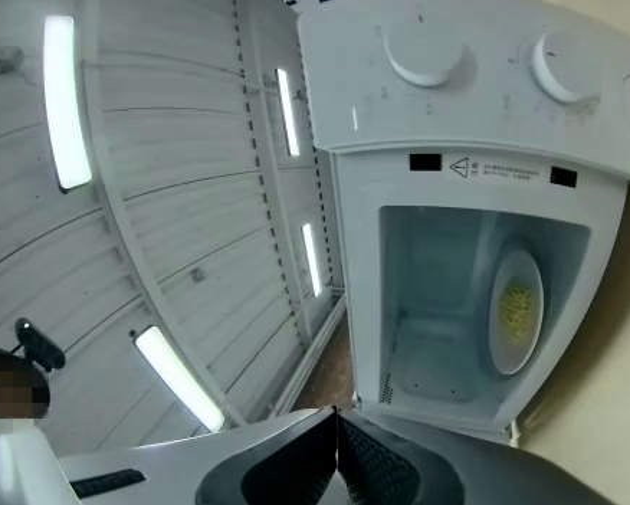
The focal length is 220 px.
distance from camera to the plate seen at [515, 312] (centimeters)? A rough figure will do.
The plate seen at [515, 312] has a depth from the camera of 18 centimeters.
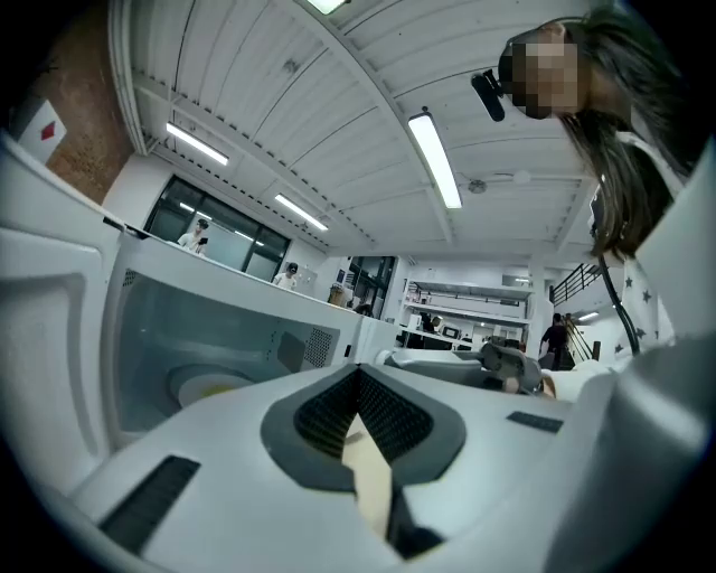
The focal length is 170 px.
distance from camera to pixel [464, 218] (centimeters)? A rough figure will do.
Pixel [464, 218] has a depth from the camera of 222 centimeters.
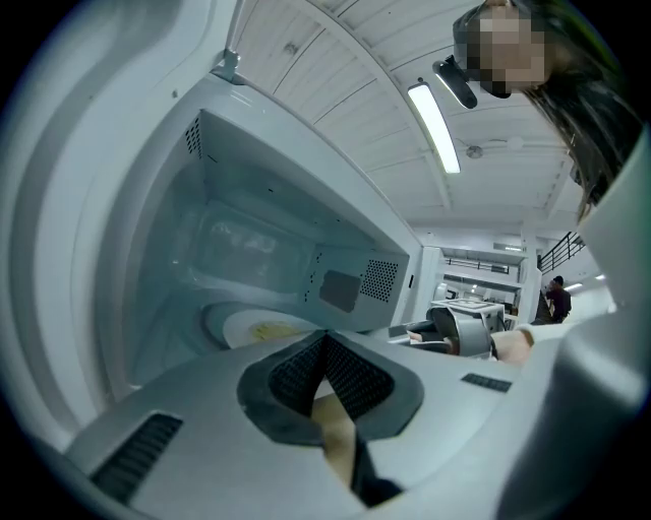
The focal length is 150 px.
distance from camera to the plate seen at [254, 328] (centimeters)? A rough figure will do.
The plate seen at [254, 328] has a depth from the camera of 16 centimeters.
